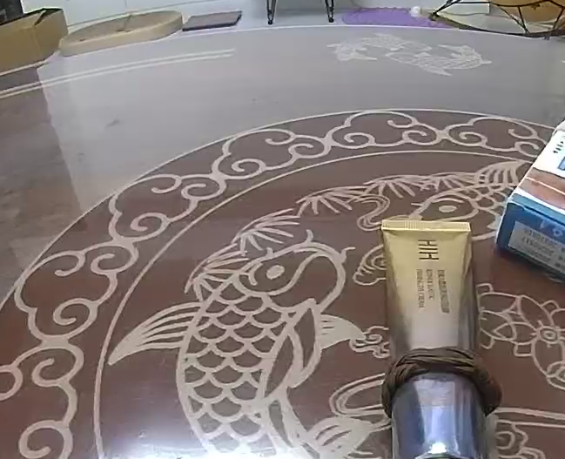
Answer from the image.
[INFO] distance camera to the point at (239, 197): 23.3 centimeters
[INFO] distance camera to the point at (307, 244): 20.2 centimeters
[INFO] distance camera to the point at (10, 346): 17.5 centimeters
